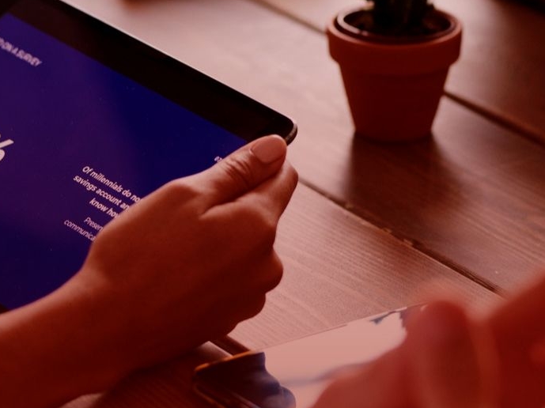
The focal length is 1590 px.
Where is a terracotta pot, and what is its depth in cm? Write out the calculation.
Pixel: (393, 77)
Edges: (331, 55), (441, 92)
Span in pixels = √((441 − 331)² + (92 − 55)²) = 116 px
True span ≈ 5.7 cm
Depth = focal length × true span ÷ span in pixels = 1590 × 5.7 ÷ 116 = 78.1 cm
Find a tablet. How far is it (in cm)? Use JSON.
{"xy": [13, 155], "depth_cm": 71.8}
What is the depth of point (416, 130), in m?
0.807
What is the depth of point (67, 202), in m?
0.696
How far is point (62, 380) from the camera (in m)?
0.638
